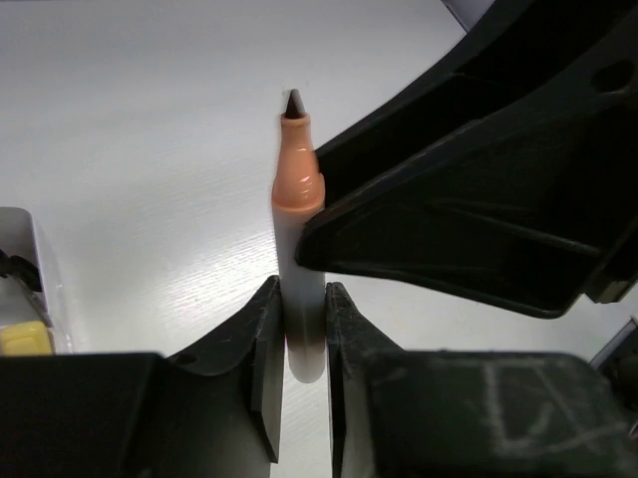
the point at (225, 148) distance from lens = 45 centimeters.
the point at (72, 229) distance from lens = 36 centimeters.
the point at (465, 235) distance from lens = 11 centimeters.
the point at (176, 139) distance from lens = 44 centimeters.
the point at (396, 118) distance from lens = 12 centimeters.
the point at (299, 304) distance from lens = 12 centimeters.
